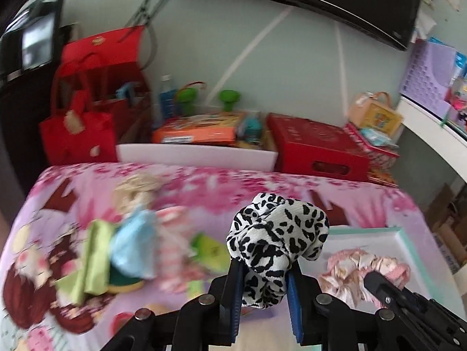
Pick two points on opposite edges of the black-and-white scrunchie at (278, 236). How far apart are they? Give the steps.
Real size ≈ 6.6 cm
Edges: (248, 306), (292, 198)
Size in pixels = √((292 - 248)² + (306 - 198)²) = 117 px
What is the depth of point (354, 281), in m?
0.17
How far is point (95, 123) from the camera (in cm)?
35.8
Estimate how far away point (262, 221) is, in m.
0.11
